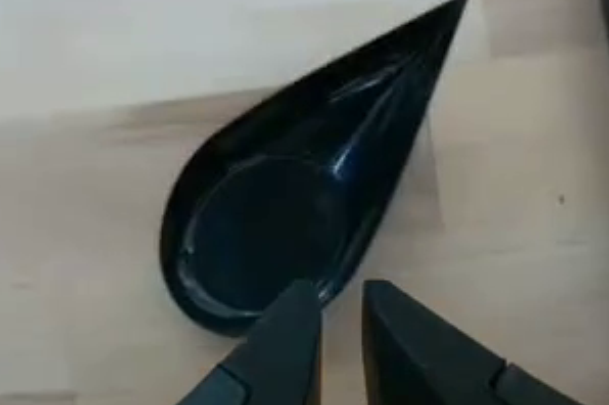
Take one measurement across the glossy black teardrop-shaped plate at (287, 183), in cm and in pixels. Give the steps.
Actual size: about 4.2 cm
Edges: (243, 115), (393, 190)
Size in pixels = sqrt((393 - 243)^2 + (190 - 115)^2) = 168 px
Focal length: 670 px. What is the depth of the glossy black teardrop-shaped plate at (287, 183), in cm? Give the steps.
Distance = focal length * actual size / size in pixels = 670 * 4.2 / 168 = 16.8 cm
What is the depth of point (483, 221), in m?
0.165
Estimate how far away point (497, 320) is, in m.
0.160
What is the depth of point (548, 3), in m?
0.172
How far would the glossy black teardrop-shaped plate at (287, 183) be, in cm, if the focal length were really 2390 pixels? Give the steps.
Distance = focal length * actual size / size in pixels = 2390 * 4.2 / 168 = 59.8 cm
